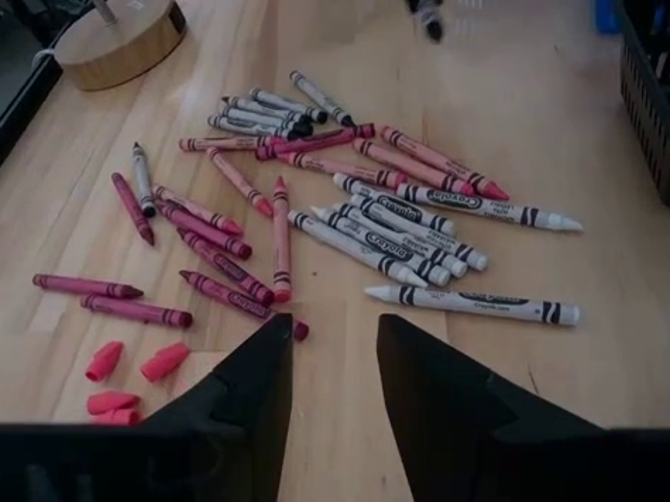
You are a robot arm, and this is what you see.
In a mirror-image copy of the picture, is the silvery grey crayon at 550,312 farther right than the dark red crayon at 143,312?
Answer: no
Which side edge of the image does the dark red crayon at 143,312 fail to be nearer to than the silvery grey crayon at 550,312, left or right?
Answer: right
